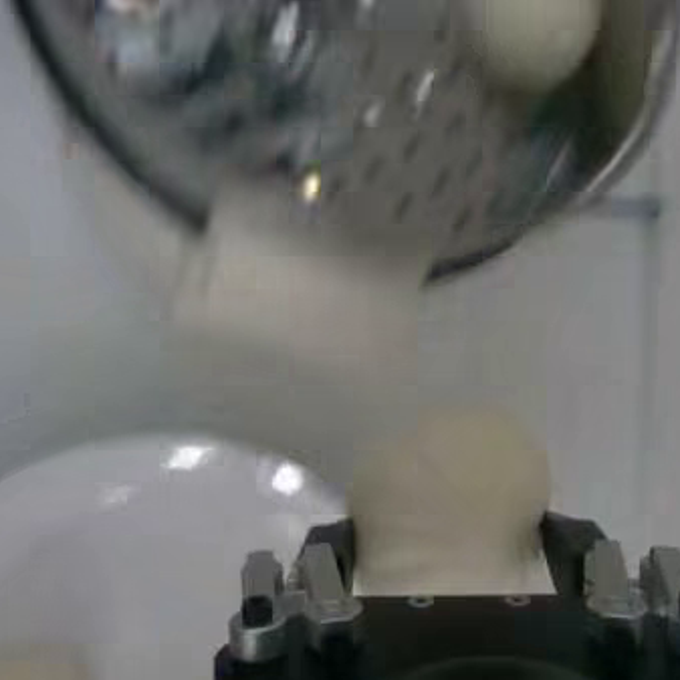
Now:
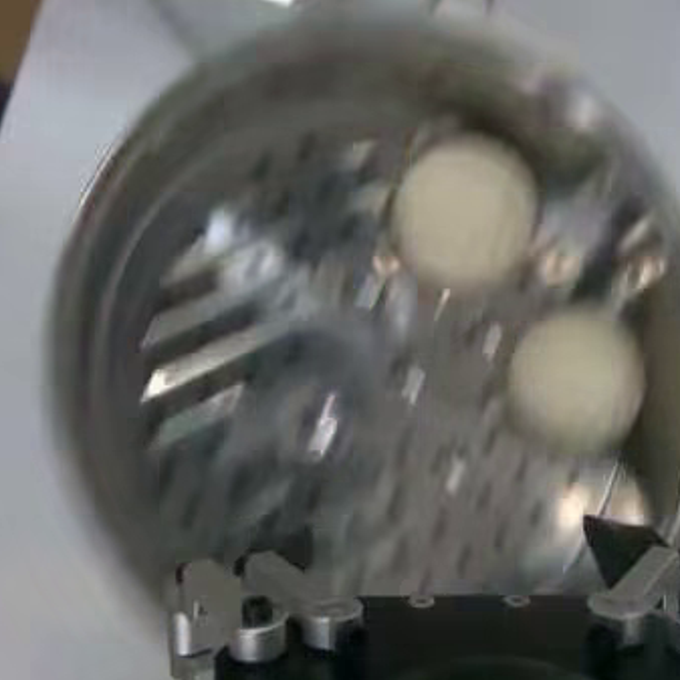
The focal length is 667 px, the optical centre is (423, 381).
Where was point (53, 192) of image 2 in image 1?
out of view
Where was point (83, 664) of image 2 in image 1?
[51, 341]
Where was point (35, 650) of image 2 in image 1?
out of view
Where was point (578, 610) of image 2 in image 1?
on the gripper
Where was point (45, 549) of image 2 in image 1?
out of view
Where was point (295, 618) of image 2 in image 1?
on the gripper
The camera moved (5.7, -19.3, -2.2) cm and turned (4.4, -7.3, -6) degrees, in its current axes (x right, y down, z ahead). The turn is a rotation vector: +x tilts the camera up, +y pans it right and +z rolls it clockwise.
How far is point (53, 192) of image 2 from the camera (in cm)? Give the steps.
In image 1: out of view, so can't triangulate
Depth ≈ 44.8 cm
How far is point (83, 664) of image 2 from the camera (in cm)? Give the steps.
In image 1: (51, 341)
Lens distortion: small
Without the rotation = (51, 341) rotated by (-4.4, 7.3, 6) degrees = (160, 361)
Disparity in y = 361 − 664 = -303 px
Pixels from centre = 361 − 381 = -20 px
Depth = (focal length × move down − pixels from centre × move ahead) / disparity = (667 × (-19.3) − (-20) × (-2.2)) / (-303) = (-12873.1 − 44) / (-303) = -12917.1 / (-303) = 42.6 cm
